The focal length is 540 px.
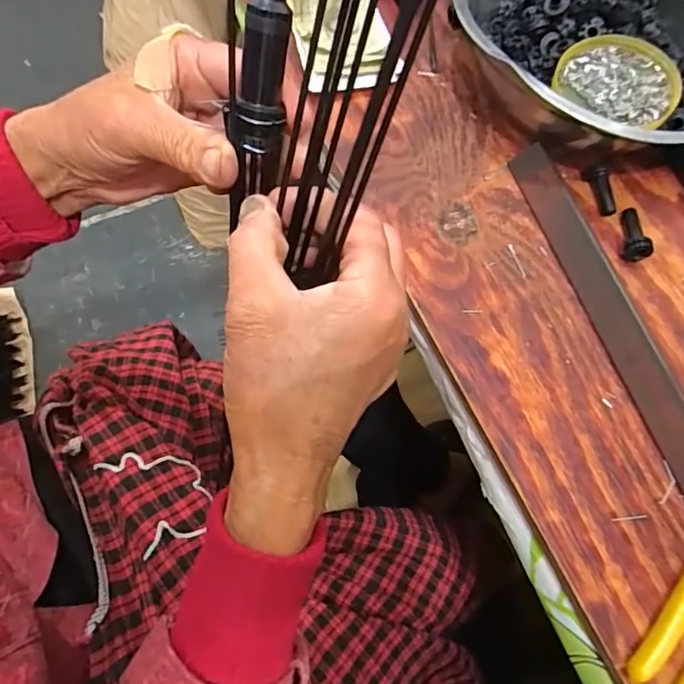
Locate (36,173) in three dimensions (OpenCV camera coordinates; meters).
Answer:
(-0.158, -0.087, 0.279)

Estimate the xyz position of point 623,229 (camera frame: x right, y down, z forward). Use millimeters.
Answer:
(206, -82, 393)

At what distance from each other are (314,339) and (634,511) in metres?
0.241

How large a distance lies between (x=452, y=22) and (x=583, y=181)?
0.599 feet

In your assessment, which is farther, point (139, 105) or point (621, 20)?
point (621, 20)

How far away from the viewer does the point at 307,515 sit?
0.687 ft

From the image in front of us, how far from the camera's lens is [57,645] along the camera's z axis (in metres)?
0.332

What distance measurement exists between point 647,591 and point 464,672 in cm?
29.1

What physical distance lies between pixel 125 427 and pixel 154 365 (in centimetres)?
8.3

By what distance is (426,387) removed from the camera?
1.104m

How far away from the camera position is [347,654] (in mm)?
436

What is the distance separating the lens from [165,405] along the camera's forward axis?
45.5cm

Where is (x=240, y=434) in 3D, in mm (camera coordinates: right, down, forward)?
(-38, 35, 203)

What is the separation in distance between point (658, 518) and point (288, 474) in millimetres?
245

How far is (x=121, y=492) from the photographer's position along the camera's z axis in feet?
1.254

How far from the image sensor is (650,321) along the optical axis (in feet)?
1.196

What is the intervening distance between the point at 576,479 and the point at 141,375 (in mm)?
352

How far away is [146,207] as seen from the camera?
1.283m

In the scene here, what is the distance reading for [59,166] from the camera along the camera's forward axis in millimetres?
273

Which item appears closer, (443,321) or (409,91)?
(443,321)

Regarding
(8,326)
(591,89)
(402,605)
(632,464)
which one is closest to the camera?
(632,464)

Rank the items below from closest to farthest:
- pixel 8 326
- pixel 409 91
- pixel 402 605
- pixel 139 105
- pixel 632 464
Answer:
pixel 139 105 < pixel 632 464 < pixel 409 91 < pixel 402 605 < pixel 8 326

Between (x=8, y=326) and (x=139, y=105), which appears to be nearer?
(x=139, y=105)
